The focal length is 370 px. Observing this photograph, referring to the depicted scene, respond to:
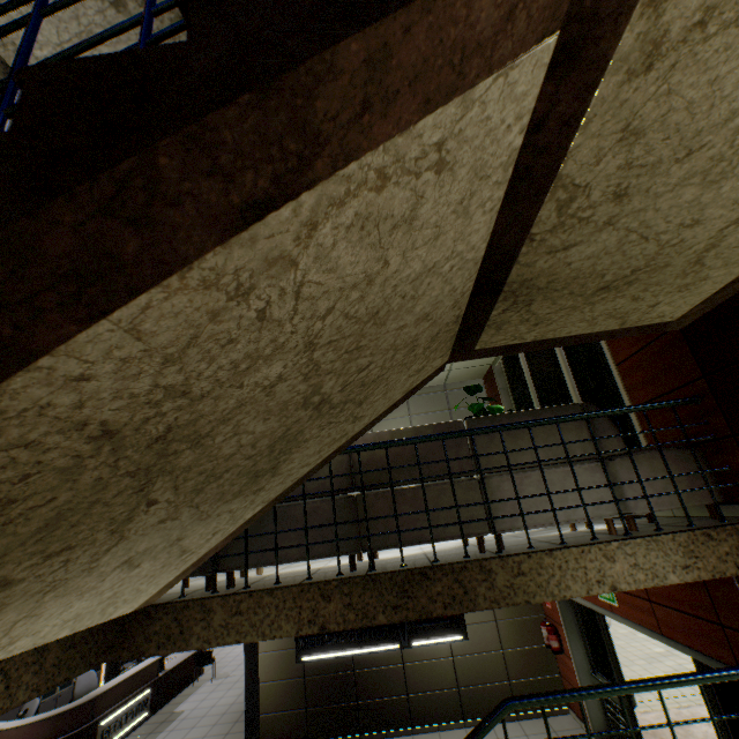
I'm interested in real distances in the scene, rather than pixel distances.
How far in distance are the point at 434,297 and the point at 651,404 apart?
2.60 metres

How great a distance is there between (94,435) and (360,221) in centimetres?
92

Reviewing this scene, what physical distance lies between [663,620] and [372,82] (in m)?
5.66

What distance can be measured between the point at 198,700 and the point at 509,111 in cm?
1393

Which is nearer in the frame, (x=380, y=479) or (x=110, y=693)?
(x=380, y=479)

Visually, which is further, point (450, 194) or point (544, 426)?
point (544, 426)

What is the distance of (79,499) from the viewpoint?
1.16 m

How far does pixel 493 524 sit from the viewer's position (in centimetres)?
295

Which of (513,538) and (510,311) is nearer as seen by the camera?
(510,311)

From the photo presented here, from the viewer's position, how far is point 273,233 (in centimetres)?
86

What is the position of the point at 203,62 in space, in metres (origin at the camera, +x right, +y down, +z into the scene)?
(-0.29, -0.54, 0.65)

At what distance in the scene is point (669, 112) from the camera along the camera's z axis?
1.30 meters

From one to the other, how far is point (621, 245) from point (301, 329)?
72.1 inches

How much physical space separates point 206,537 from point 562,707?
8.50 metres

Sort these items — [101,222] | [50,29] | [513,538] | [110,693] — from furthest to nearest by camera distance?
[110,693] → [513,538] → [50,29] → [101,222]

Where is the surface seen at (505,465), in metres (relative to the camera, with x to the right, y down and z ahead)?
(1.14, 0.81, 3.11)

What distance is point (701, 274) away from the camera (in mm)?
2398

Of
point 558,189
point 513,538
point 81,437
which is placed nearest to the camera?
point 81,437

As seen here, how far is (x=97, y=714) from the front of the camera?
25.5ft

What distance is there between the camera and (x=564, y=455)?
320 cm

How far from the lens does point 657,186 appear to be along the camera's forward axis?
1.62 meters

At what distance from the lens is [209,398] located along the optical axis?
1208 mm

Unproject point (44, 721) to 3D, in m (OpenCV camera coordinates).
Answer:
(-6.20, 6.71, 7.05)
